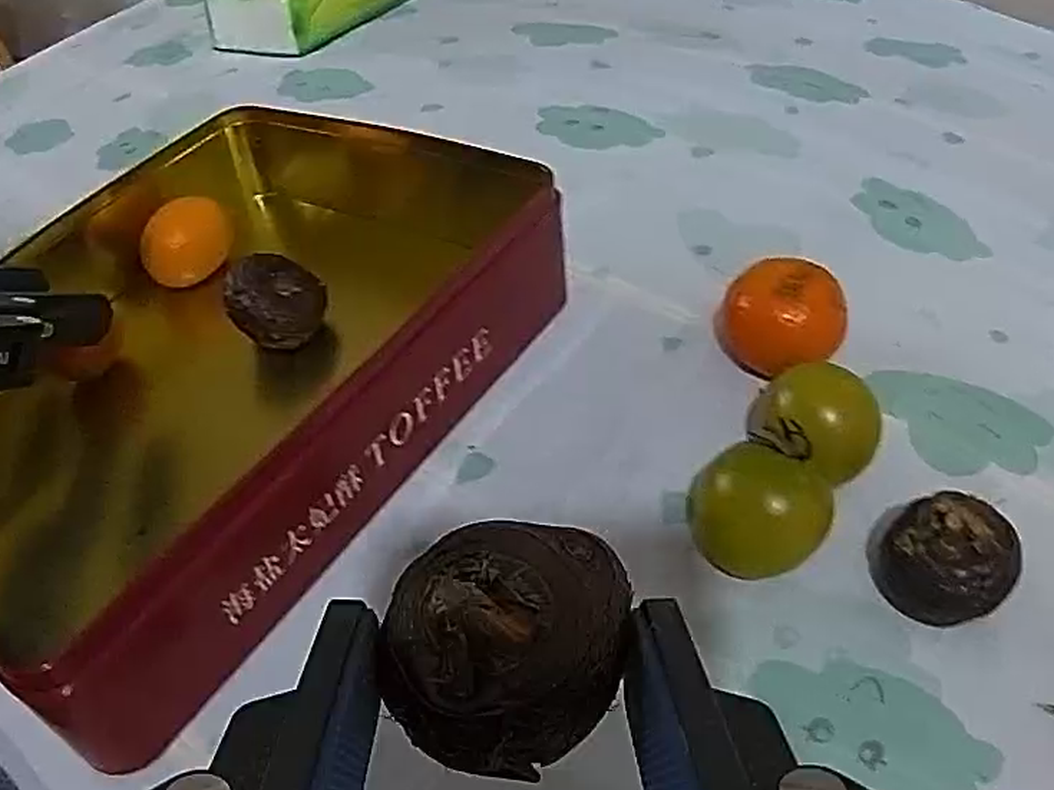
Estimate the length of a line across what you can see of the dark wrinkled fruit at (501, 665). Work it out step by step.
Actual span ≈ 3.6 cm
Edges: (488, 778), (518, 523)
Apparent span = √((518 − 488)² + (778 − 523)²) = 257 px
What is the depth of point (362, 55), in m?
0.523
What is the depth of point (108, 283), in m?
0.345
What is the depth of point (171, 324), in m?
0.334
